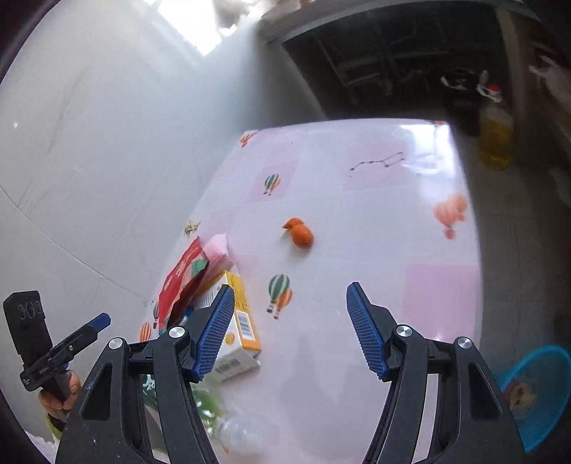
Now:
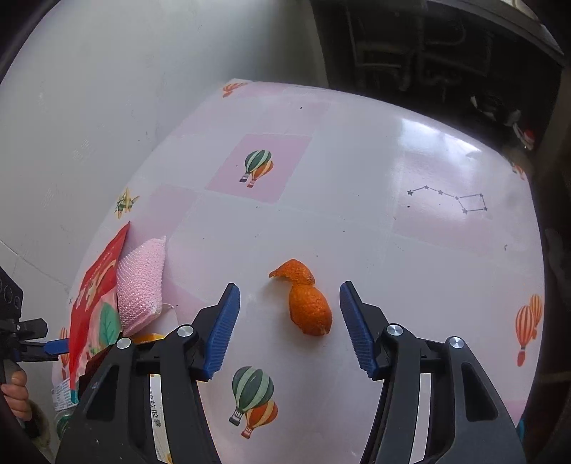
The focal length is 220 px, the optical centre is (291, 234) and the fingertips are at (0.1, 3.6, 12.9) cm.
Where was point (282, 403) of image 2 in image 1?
[295, 288]
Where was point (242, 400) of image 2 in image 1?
[273, 294]
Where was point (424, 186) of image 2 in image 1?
[361, 162]
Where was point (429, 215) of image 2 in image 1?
[364, 176]
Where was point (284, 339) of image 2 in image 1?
[292, 254]
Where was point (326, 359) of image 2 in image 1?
[314, 258]
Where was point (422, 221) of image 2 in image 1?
[359, 182]
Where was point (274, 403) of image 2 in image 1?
[290, 289]
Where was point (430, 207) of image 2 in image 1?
[364, 172]
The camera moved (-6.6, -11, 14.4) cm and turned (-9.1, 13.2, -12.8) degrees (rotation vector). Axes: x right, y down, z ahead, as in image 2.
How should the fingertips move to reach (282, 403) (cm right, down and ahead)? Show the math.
Match in image 1: (295, 288)
Lens distortion: too large to triangulate
Depth ≈ 13.5 cm
Right of the camera ≈ -0.7 cm
Down from the camera ≈ 13.2 cm
Offset = (right, down, depth) − fingertips = (-0.7, 13.2, 13.5) − (0.1, 3.6, 12.9) = (-0.8, 9.6, 0.6) cm
Between the fingers? no
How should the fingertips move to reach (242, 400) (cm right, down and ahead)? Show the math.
Match in image 1: (273, 294)
Lens distortion: too large to triangulate
Depth ≈ 13.8 cm
Right of the camera ≈ -4.0 cm
Down from the camera ≈ 13.5 cm
Offset = (right, down, depth) − fingertips = (-4.0, 13.5, 13.8) − (0.1, 3.6, 12.9) = (-4.1, 9.9, 0.9) cm
Between the fingers? no
